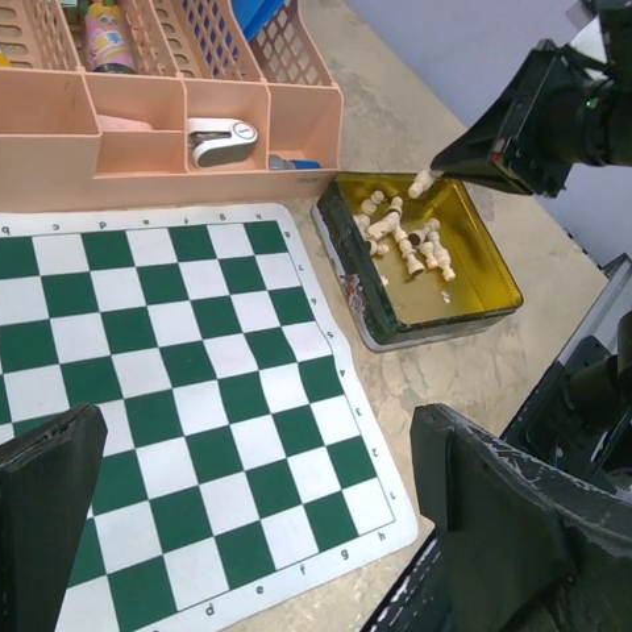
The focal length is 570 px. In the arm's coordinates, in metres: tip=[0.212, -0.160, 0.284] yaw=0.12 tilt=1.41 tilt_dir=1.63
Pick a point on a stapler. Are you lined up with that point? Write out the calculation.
Stapler: pixel (221, 131)
Where the gripper would land if lowered vertically: (120, 569)
Offset right in the picture ~ 0.022 m
Offset up in the picture ~ 0.361 m
Picture right, in the arm's axes = (cos(yaw), sin(yaw)) = (cos(0.12), sin(0.12)) = (0.993, 0.120)
Picture up, in the arm's axes = (-sin(yaw), cos(yaw)) = (-0.120, 0.993)
Move = offset right * picture right + offset up * picture up = 0.022 * (0.993, 0.120) + 0.361 * (-0.120, 0.993) = (-0.021, 0.361) m
New position = tip + move = (0.212, -0.160) + (-0.021, 0.361) = (0.191, 0.201) m
Length of the move = sqrt((-0.021)**2 + 0.361**2) = 0.362 m
Lined up (within 0.02 m)? 0.362 >= 0.02, so no
